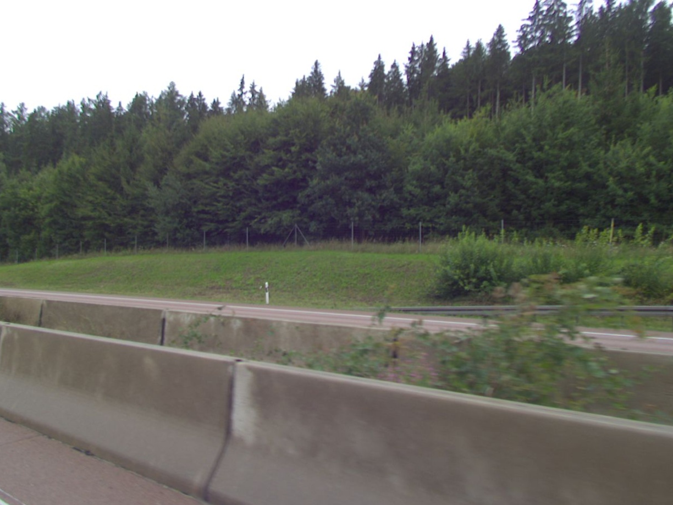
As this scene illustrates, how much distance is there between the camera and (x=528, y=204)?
114 ft

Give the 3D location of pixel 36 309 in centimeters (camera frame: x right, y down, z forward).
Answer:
(-535, 99, 925)

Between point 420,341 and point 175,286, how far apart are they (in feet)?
97.7

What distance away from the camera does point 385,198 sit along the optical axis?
3819 cm

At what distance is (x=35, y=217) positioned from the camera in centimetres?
6840

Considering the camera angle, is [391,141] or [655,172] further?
[391,141]

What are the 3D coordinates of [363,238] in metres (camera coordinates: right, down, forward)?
(1.93, -1.04, 42.16)

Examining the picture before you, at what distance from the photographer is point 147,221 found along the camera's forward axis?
54166mm

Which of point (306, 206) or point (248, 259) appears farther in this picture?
point (306, 206)

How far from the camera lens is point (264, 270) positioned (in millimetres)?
36244

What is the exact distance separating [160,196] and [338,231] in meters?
18.0

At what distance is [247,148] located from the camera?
45374mm

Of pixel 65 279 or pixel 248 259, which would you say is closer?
pixel 248 259

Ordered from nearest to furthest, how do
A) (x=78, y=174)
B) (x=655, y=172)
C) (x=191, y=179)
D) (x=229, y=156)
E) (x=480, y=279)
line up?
(x=480, y=279) < (x=655, y=172) < (x=229, y=156) < (x=191, y=179) < (x=78, y=174)

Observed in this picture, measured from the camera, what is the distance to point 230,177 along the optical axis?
1822 inches

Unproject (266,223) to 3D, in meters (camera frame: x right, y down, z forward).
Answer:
(-5.68, -2.31, 43.82)

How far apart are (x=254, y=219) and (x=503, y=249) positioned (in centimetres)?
2364

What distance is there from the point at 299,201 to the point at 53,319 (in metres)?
32.6

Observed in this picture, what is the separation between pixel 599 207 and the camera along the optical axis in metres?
33.6

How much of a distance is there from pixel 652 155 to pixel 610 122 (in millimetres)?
7390

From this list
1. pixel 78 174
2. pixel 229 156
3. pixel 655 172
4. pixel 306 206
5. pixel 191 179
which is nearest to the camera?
pixel 655 172

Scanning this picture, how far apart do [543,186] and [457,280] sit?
34.3 ft

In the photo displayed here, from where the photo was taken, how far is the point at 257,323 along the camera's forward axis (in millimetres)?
15191
